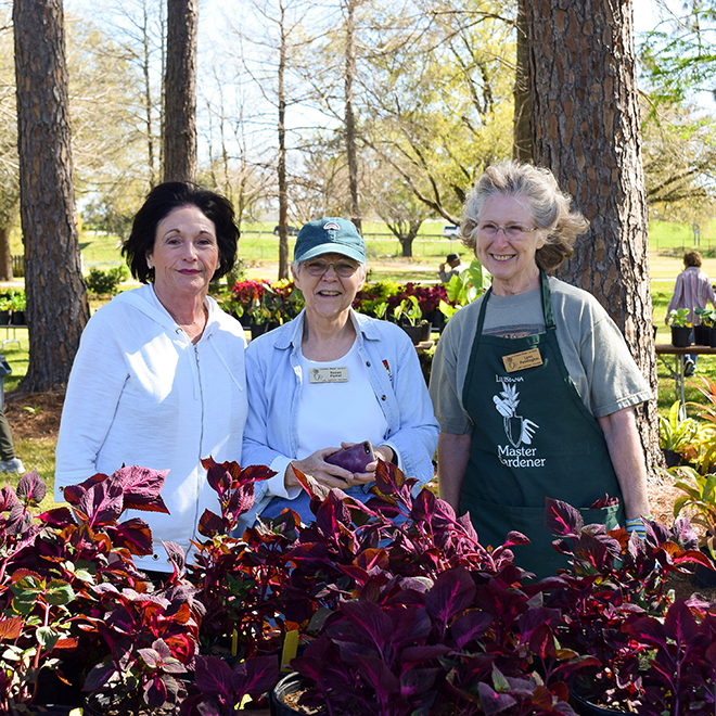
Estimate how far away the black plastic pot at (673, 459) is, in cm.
568.0
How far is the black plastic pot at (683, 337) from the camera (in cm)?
782.4
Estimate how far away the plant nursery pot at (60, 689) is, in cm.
103.1
